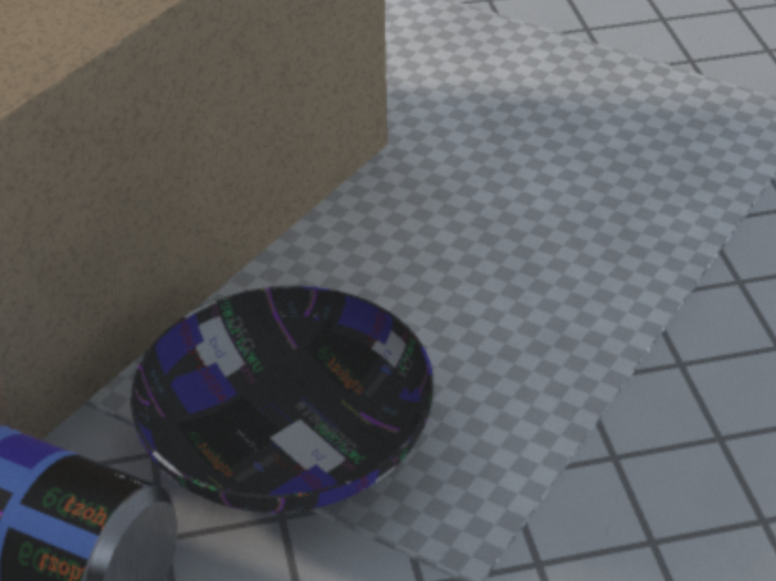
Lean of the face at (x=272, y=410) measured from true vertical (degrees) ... 90
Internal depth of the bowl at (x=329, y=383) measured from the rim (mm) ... 26
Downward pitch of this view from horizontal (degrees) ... 41
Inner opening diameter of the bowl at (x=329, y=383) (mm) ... 107
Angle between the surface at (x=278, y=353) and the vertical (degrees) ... 57
